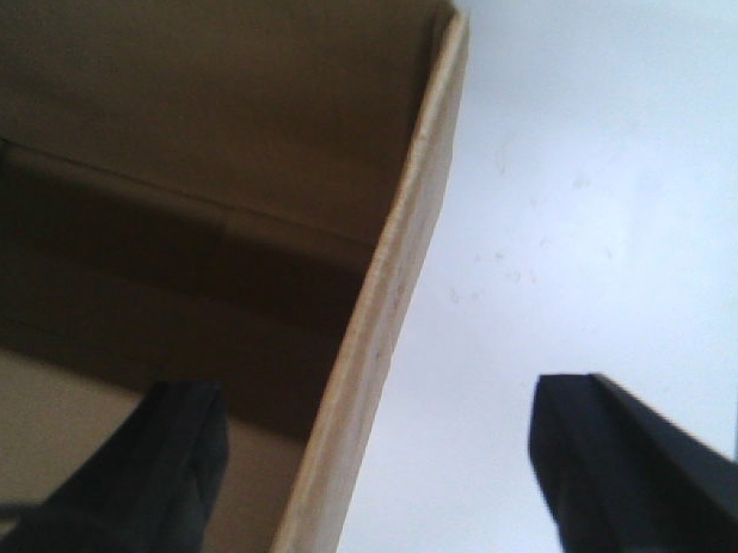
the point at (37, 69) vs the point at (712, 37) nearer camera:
The point at (37, 69)
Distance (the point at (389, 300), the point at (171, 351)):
10.5 in
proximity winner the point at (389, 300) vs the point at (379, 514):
The point at (389, 300)
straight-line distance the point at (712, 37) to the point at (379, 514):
20.8 in
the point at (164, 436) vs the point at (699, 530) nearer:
The point at (699, 530)
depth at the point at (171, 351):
16.5 in
